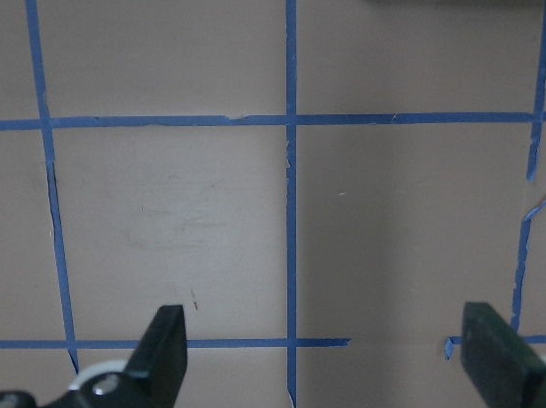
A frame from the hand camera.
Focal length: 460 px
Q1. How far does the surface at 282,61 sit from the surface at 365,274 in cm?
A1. 23 cm

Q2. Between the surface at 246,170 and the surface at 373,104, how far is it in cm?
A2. 14 cm

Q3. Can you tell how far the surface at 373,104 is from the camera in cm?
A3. 44 cm

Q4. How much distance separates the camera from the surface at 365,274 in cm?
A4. 48 cm

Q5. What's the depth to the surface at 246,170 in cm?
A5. 45 cm

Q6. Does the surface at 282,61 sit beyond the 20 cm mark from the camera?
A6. Yes

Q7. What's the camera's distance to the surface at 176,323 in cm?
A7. 13 cm

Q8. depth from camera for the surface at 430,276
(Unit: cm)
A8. 47 cm

